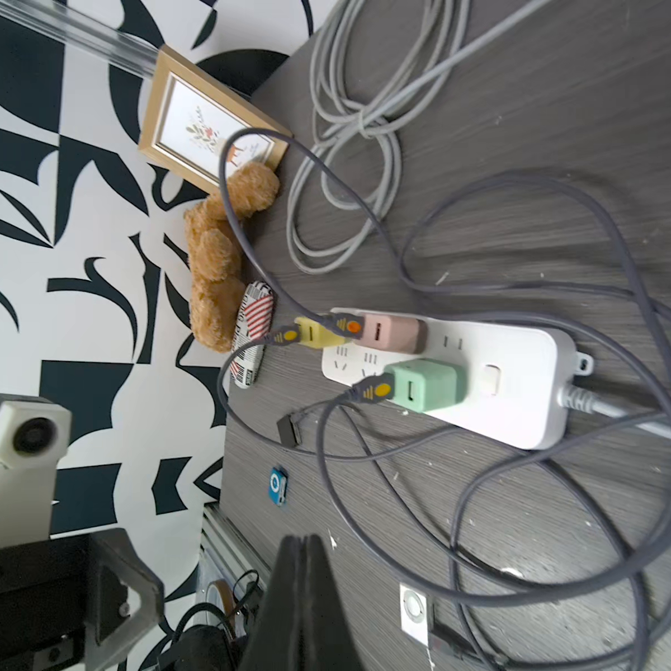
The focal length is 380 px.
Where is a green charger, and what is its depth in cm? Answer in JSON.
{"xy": [428, 387], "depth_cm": 24.9}
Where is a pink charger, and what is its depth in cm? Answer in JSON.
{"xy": [394, 334], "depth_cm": 28.6}
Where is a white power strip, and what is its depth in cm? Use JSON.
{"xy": [517, 362], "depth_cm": 24.5}
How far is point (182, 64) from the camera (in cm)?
49.3
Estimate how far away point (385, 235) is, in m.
0.377
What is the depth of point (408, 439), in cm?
34.9
